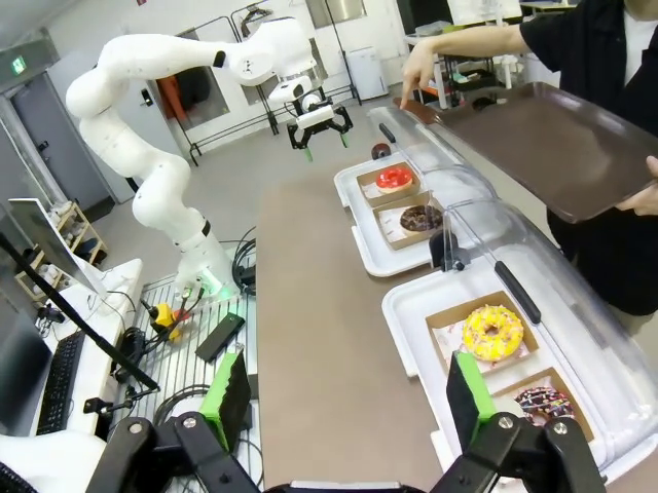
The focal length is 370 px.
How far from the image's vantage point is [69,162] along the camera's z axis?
143.77 inches

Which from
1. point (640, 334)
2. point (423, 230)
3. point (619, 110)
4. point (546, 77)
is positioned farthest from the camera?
point (546, 77)

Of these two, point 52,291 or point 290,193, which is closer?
point 52,291

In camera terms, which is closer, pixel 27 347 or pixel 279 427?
pixel 279 427

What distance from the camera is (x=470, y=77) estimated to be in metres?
2.990

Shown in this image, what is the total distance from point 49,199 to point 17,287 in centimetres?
131.7

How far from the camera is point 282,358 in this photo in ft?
2.128

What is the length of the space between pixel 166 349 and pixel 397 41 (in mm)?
4326

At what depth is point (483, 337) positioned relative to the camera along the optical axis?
521 millimetres

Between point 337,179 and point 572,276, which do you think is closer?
point 572,276

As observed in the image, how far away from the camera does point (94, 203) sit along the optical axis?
4.059 meters

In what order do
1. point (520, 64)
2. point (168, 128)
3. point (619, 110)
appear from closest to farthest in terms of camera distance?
point (619, 110), point (520, 64), point (168, 128)

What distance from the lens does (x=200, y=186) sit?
3478 millimetres

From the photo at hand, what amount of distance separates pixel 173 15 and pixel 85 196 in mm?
2450

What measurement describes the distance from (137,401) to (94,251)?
8.741 feet

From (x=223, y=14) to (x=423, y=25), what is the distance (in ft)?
7.321

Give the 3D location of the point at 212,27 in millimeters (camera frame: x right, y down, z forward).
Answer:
(-1287, -2500, 3405)

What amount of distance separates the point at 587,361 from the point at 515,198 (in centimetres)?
192.1

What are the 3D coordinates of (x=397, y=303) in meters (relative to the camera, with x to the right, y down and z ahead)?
(0.118, 0.085, 0.638)

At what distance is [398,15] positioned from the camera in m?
3.758

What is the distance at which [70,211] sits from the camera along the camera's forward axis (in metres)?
2.460

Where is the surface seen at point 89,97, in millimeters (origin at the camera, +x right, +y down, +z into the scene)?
(-541, -356, 662)

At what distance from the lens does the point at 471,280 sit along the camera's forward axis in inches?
24.56
